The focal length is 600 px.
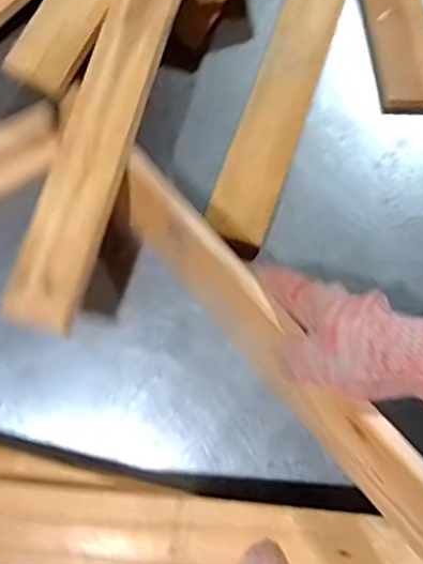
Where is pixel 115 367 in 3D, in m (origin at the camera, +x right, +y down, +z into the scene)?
(-0.086, 0.075, 0.545)

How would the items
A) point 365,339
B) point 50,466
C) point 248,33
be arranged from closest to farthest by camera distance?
1. point 365,339
2. point 50,466
3. point 248,33

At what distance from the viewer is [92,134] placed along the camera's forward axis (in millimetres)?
487

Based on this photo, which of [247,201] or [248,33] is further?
[248,33]

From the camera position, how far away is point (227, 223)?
0.541 metres

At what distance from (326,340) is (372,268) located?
201mm

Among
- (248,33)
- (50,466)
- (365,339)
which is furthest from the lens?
(248,33)

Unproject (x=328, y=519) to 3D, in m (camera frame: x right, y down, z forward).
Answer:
(0.084, 0.169, 0.449)

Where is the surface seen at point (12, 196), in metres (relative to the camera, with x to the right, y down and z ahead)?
(-0.187, -0.082, 0.563)

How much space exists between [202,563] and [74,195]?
0.291 meters

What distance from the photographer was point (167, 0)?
50.9cm

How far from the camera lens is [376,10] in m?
0.594

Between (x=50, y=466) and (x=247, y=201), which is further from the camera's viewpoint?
(x=247, y=201)

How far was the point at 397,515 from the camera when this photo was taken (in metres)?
0.395

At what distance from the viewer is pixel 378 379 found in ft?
1.195

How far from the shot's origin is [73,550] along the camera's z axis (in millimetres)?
462

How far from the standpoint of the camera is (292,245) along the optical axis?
1.793 feet

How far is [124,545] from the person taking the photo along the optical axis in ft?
1.508

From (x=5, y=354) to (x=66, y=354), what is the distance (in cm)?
5.8

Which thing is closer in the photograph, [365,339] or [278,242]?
[365,339]

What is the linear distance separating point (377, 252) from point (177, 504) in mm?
276

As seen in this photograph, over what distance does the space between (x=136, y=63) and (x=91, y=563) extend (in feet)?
1.289

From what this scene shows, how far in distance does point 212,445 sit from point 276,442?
5.5 centimetres
